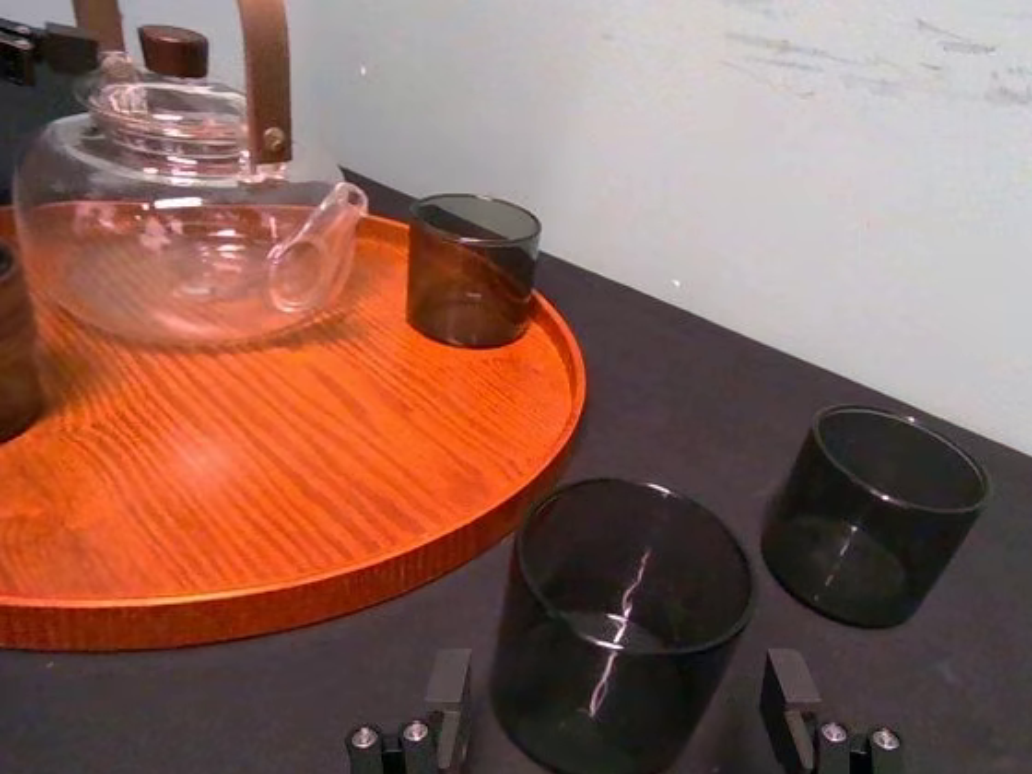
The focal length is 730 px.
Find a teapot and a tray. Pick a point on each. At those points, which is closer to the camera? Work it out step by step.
Teapot: pixel (177, 222), depth ≈ 29.3 cm
Tray: pixel (198, 496), depth ≈ 25.4 cm
Compare the depths: 25.4 < 29.3
Closer: tray
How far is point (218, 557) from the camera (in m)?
0.234
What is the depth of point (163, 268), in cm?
29.7
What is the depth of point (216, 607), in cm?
20.3
